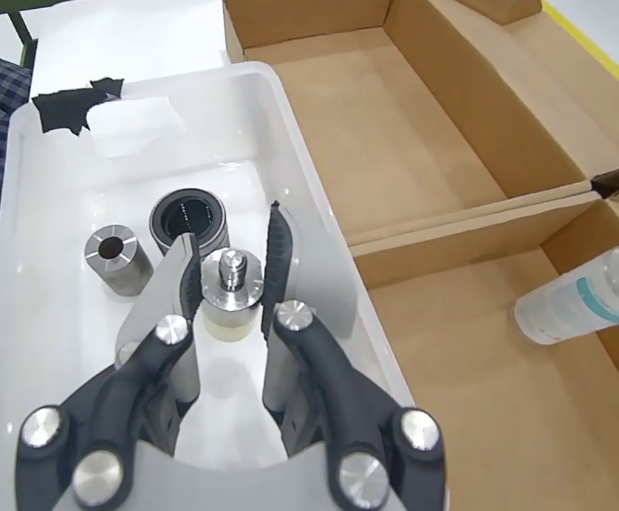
Input: What distance is the tray at 285,115 from the camera at, in centimetres?
Output: 23.7 cm
Input: Would the surface at 462,147 be more than 20 cm from the camera in this shot?
Output: Yes
Input: Which is further off, the surface at 73,335 or the surface at 26,42?
Output: The surface at 26,42
Input: Camera distance of the surface at 500,413, in centimetres?
Output: 26.7 cm
Input: How far is the surface at 224,179 from me, looking through this camera, in centimetres?
Output: 32.3 cm
Input: Would you say the surface at 211,362 lies more than 40 cm from where the camera is?
Output: No
Input: At what distance from the camera does the surface at 185,422 appear, in centimetres?
Output: 23.5 cm
Input: Estimate, in the real 3D scene, the distance from the tray at 285,115 to the surface at 462,147. [centimetres]
Output: 21.5 cm
